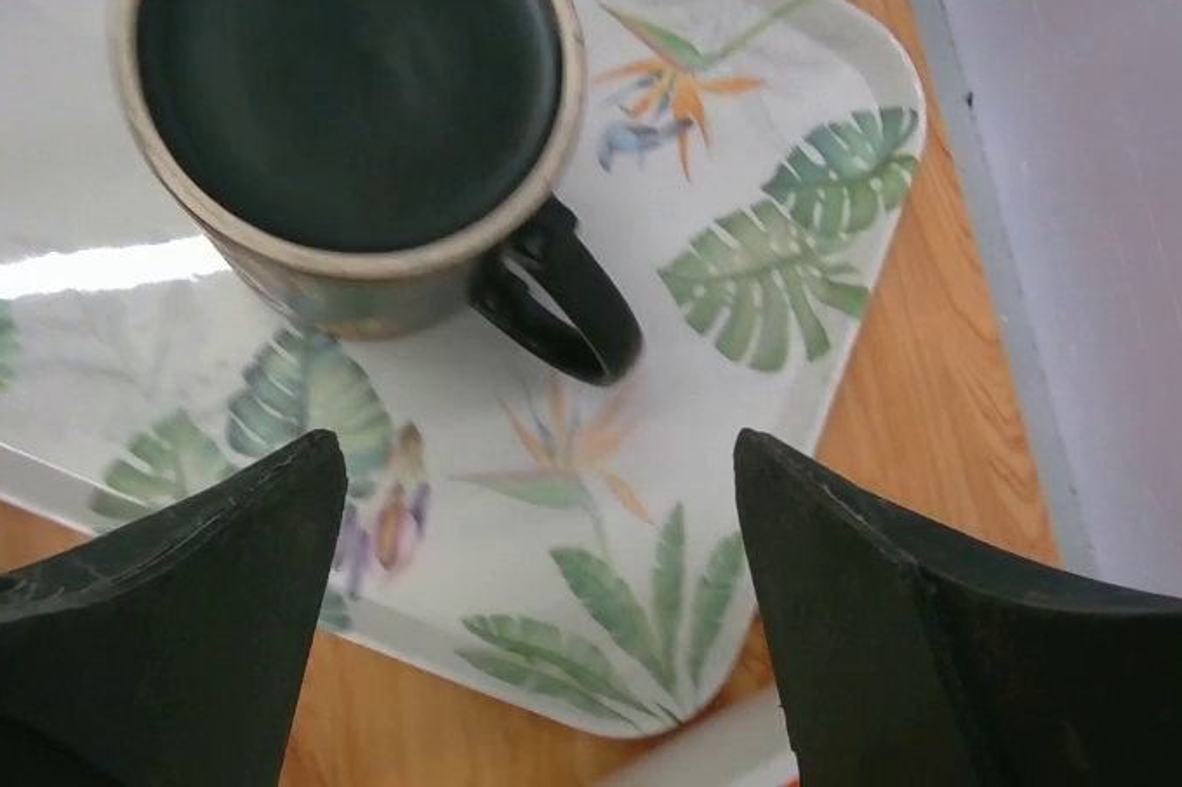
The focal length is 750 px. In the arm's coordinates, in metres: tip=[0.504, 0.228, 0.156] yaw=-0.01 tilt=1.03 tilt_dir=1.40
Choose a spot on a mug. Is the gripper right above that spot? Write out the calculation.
Mug: pixel (353, 84)
Where the gripper would land: (438, 461)
Error right in the image ~ -0.034 m
Error up in the image ~ 0.079 m
Image right, in the arm's axes = (cos(yaw), sin(yaw)) = (cos(-0.01), sin(-0.01)) = (1.000, -0.010)
Image up, in the arm's axes = (-sin(yaw), cos(yaw)) = (0.010, 1.000)
Move = error right * image right + error up * image up = -0.034 * (1.000, -0.010) + 0.079 * (0.010, 1.000) = (-0.033, 0.079) m
New position = tip + move = (0.504, 0.228) + (-0.033, 0.079) = (0.471, 0.307) m
Length of the move = sqrt((-0.033)**2 + 0.079**2) = 0.086 m
Lined up (within 0.02 m)? 0.086 >= 0.02, so no
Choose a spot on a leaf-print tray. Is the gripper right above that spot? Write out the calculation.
Leaf-print tray: pixel (51, 353)
Where the gripper would land: (438, 461)
Error right in the image ~ -0.128 m
Error up in the image ~ 0.036 m
Image right, in the arm's axes = (cos(yaw), sin(yaw)) = (cos(-0.01), sin(-0.01)) = (1.000, -0.010)
Image up, in the arm's axes = (-sin(yaw), cos(yaw)) = (0.010, 1.000)
Move = error right * image right + error up * image up = -0.128 * (1.000, -0.010) + 0.036 * (0.010, 1.000) = (-0.128, 0.037) m
New position = tip + move = (0.504, 0.228) + (-0.128, 0.037) = (0.376, 0.265) m
Length of the move = sqrt((-0.128)**2 + 0.037**2) = 0.133 m
Lined up (within 0.02 m)? 0.133 >= 0.02, so no
